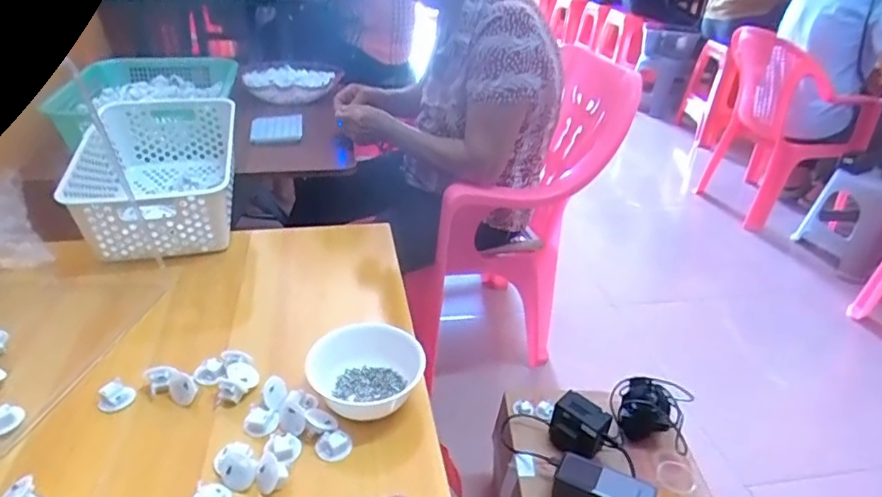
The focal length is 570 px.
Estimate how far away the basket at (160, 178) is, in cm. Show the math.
Edges: (53, 195), (233, 195)
Real size: about 27.0 cm
Size in pixels = 233 - 53 = 180 px
Distance from the camera = focal length * real size / size in pixels = 570 * 27.0 / 180 = 85.5 cm
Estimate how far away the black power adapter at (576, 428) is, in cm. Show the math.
Edges: (585, 397), (561, 451)
Real size: about 9.0 cm
Size in pixels = sqrt((585 - 561)^2 + (451 - 397)^2) = 59 px
Distance from the camera = focal length * real size / size in pixels = 570 * 9.0 / 59 = 86.9 cm
